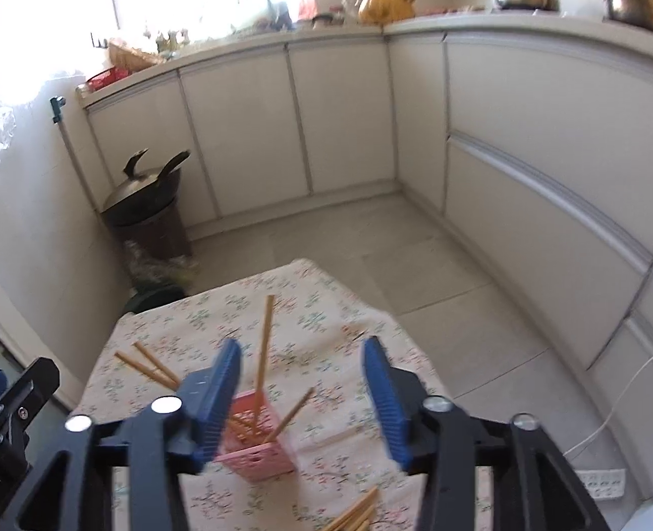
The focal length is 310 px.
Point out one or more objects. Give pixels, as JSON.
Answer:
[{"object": "power strip", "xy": [604, 483]}]

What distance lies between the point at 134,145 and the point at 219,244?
54.8 centimetres

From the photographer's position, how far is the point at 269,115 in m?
1.06

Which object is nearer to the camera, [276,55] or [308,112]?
[276,55]

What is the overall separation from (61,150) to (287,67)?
834 millimetres

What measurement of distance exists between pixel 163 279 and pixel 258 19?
1238 millimetres

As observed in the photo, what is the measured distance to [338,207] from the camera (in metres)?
1.38

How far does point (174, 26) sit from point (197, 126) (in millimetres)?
818

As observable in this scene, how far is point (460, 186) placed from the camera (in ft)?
2.99

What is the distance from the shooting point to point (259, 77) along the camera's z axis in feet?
3.15

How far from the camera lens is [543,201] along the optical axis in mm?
578

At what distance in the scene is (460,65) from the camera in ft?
2.23

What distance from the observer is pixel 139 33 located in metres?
1.07

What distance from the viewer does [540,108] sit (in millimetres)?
486

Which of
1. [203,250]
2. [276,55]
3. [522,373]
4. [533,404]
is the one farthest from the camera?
[203,250]

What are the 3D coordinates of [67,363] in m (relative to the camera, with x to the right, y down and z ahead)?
(-0.644, 0.248, 0.548)

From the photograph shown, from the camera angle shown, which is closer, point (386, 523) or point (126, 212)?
point (386, 523)

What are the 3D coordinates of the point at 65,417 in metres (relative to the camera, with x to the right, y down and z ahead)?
(-0.501, 0.299, 0.389)
